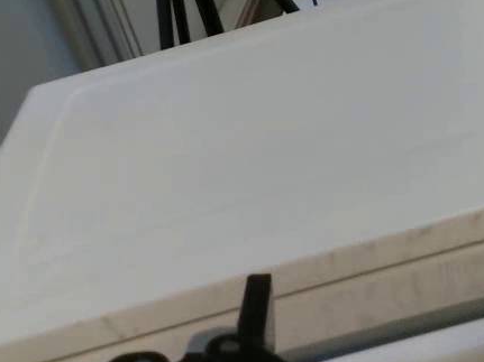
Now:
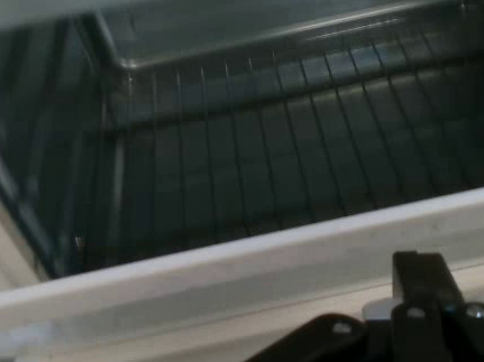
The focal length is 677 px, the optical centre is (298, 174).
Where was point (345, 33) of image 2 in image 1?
hidden
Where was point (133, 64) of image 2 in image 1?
hidden
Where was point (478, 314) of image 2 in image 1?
on the gripper
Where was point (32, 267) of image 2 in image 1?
out of view
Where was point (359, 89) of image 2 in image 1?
hidden
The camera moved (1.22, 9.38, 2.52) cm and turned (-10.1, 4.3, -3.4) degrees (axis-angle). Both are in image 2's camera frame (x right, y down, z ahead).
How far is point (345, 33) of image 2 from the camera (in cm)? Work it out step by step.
Match in image 1: hidden, so can't triangulate
Depth ≈ 64.8 cm
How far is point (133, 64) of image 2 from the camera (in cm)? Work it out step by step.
Match in image 1: hidden, so can't triangulate
Depth ≈ 66.1 cm
